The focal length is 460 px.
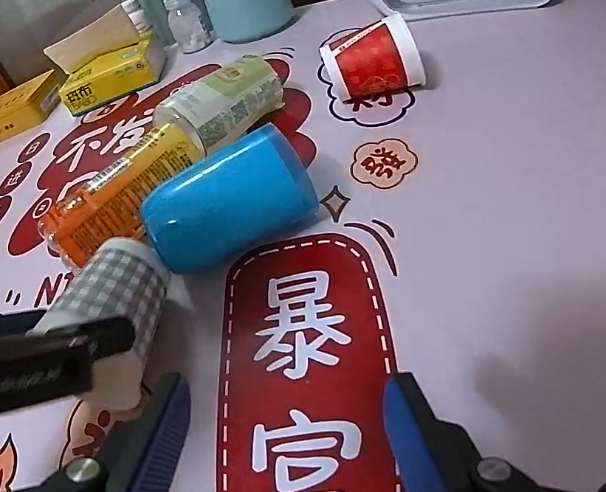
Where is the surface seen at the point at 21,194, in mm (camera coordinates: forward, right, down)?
(458, -332, -65)

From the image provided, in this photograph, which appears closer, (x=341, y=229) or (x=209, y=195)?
(x=209, y=195)

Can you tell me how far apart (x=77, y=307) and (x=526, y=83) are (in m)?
0.392

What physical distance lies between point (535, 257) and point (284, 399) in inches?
6.47

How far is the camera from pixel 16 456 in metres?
0.231

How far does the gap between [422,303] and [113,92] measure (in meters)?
0.491

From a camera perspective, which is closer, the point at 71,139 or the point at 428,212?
the point at 428,212

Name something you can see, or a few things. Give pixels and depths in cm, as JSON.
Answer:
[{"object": "cup", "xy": [119, 299], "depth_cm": 22.2}]

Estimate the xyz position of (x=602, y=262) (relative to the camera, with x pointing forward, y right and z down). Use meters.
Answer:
(0.226, 0.179, 0.008)

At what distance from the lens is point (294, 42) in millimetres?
517

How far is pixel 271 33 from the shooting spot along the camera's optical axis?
1.808 ft

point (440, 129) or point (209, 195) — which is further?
point (440, 129)

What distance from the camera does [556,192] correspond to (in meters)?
0.268

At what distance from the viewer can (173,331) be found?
271mm

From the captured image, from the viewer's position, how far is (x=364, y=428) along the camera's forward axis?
204mm

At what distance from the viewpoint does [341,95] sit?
37.7cm

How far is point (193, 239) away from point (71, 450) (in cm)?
15.3

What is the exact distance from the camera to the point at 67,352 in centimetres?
13.8
